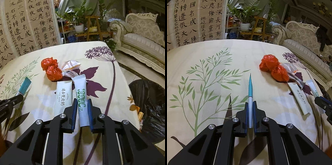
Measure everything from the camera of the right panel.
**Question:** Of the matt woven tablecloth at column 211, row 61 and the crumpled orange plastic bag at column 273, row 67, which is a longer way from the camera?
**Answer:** The matt woven tablecloth.

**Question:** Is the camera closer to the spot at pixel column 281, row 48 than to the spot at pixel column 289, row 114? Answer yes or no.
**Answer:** no

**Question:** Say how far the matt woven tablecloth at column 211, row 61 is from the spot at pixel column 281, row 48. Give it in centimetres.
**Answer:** My estimate is 34.3 cm.

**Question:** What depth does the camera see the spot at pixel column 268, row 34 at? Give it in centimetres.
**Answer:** It's 110.8 cm away.

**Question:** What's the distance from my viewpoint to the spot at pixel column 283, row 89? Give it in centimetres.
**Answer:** Its depth is about 17.1 cm.

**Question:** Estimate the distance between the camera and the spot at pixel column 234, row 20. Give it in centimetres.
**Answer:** The camera is 112.9 cm from the spot at pixel column 234, row 20.

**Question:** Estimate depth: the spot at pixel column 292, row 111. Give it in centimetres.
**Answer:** Approximately 13.6 cm.

